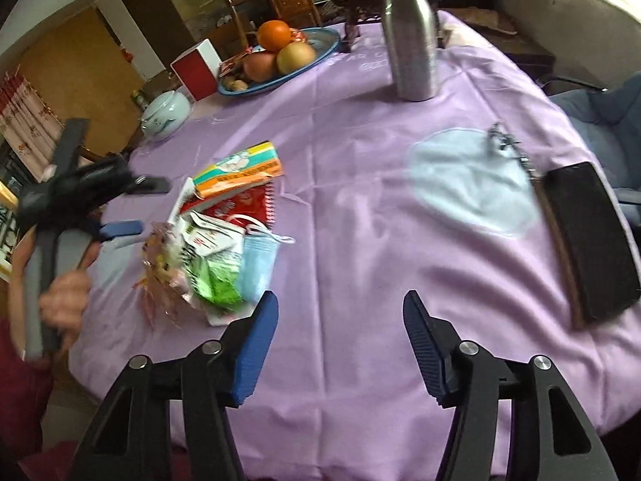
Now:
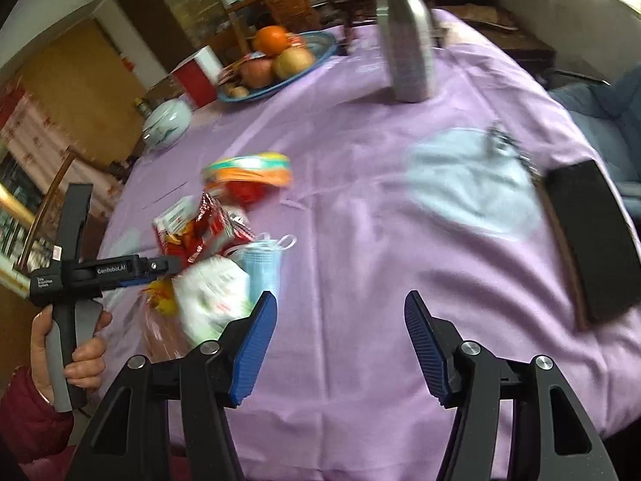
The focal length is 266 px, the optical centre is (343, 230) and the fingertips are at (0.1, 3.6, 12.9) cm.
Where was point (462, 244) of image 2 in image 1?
[462, 241]
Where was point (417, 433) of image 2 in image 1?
[416, 429]
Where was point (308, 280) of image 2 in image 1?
[308, 275]
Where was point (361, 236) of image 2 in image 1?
[362, 232]
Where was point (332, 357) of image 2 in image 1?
[330, 352]
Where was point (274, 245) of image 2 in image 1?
[274, 238]
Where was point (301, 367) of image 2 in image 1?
[298, 362]
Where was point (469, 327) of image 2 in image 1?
[468, 324]
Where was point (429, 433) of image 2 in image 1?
[428, 429]
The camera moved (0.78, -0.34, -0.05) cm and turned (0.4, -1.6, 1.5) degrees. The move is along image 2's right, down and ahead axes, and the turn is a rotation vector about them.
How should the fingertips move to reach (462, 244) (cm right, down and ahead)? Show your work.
Same point in image 1: (462, 241)
Lens distortion: small
With the camera's turn undone = (462, 241) rotated by (-0.4, 1.6, -1.5) degrees = (471, 240)
Disparity in x = 471 - 462 = 9 px, too small to triangulate
Estimated depth ≈ 22.3 cm
Right of the camera ≈ 10.8 cm
Down from the camera ≈ 1.3 cm
Offset = (right, down, depth) - fingertips = (10.8, 1.3, 22.3) - (0.1, 3.6, 12.9) = (10.7, -2.3, 9.4) cm
Between the fingers? no
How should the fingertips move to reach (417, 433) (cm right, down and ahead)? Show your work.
Same point in image 1: (416, 429)
Lens distortion: significant, but it mostly cancels in the depth
With the camera's turn undone = (416, 429) rotated by (-0.4, 1.6, -1.5) degrees = (430, 431)
Disparity in x = 430 - 417 = 13 px
Pixels from centre = 430 - 343 = 87 px
Depth = (focal length · move right - pixels from centre · move ahead) / disparity = (266 · 0.78 - 87 · (-0.05)) / 13 = (207.48 - (-4.35)) / 13 = 211.83 / 13 = 16.3 cm
Right of the camera ≈ 6.0 cm
Down from the camera ≈ 16.6 cm
Offset = (right, down, depth) - fingertips = (6.0, 16.6, 16.3) - (0.1, 3.6, 12.9) = (5.9, 13.0, 3.4) cm
Between the fingers? no
